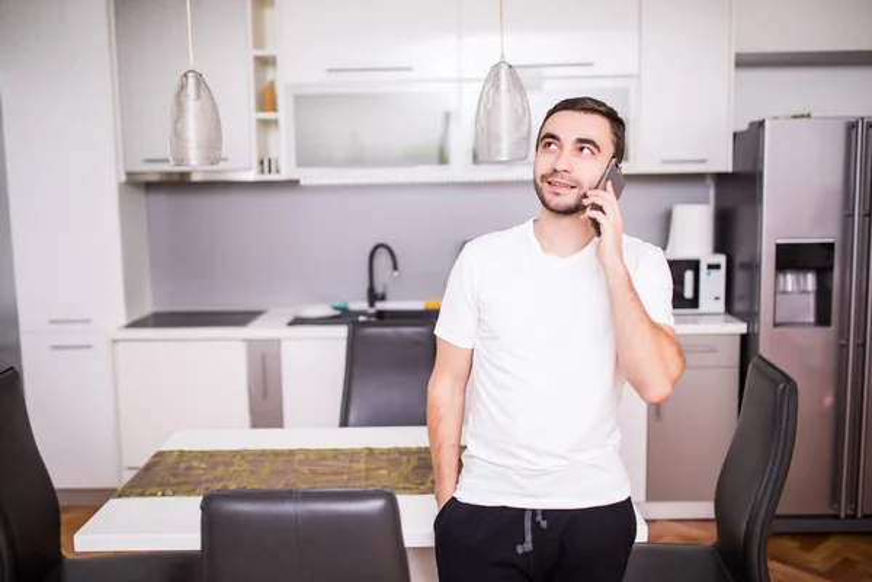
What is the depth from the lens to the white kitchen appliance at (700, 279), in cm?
352.9
